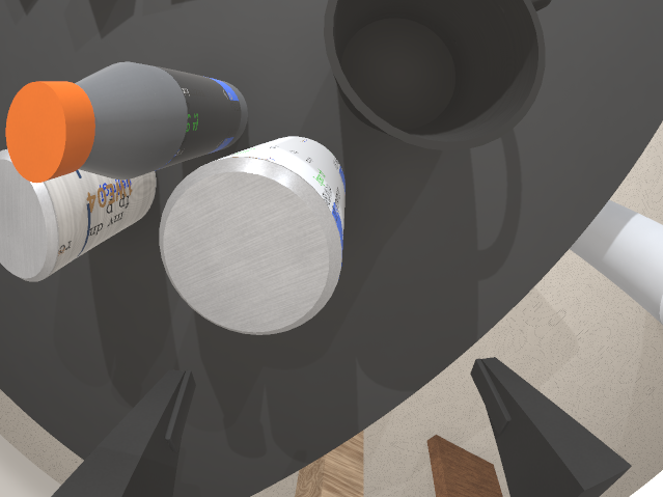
With respect to the gripper tips, the lateral displacement of the can at pixel (257, 236) is 0.026 m to the left.
Lining my fingers up with the can at pixel (54, 215) takes a sideways move of 0.130 m to the left.
Looking through the camera, the can at pixel (54, 215) is about 0.134 m away.
For a straight-on approach to the bottle, shift the end effector 0.070 m to the left and 0.088 m up.
The end-effector-frame vertical offset from the gripper line to the mug comes out to 0.112 m up.
Lining my fingers up with the mug takes a sideways move of 0.071 m to the right.
For the TCP to aim directly at the spot at pixel (296, 203), the required in-plane correction is 0.014 m to the left and 0.060 m up.
The three-part move needed to put the fingertips on the spot at pixel (112, 45) is 0.152 m to the left, 0.140 m up and 0.163 m forward.
